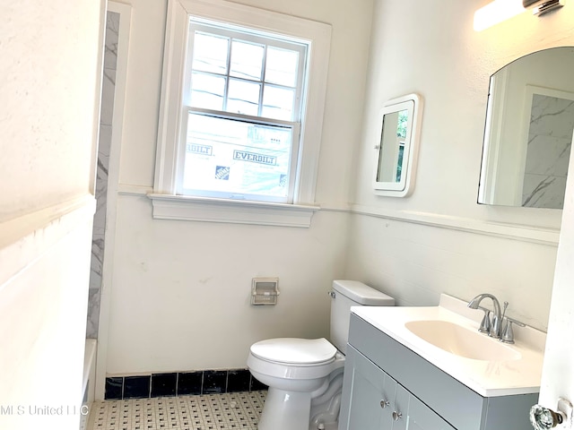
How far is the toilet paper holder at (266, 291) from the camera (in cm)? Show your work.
Endpoints: (251, 291), (279, 291)
Actual span ≈ 16.3 cm
Apparent span = 279 - 251 = 28 px
Focal length ≈ 440 px
Depth = focal length × actual span / apparent span = 440 × 16.3 / 28 = 256.1 cm
